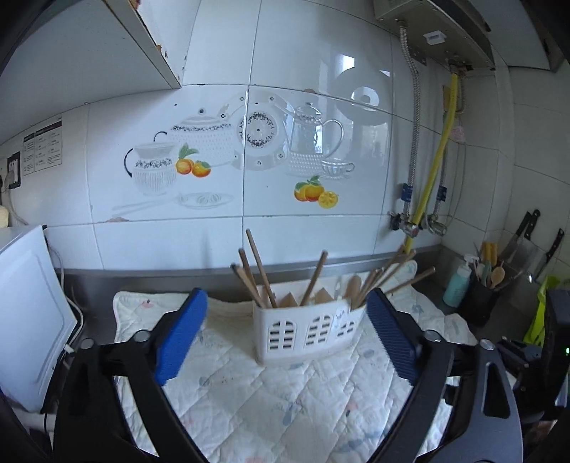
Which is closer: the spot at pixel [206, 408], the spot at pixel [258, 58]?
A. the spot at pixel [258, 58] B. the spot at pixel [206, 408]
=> B
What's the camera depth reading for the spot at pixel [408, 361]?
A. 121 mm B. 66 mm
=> B
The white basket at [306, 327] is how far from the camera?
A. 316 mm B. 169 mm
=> A
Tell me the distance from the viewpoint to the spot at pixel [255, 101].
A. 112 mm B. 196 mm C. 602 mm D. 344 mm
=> D
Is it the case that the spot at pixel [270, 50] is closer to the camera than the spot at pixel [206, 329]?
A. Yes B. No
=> A
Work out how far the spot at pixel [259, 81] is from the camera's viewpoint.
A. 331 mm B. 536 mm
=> A
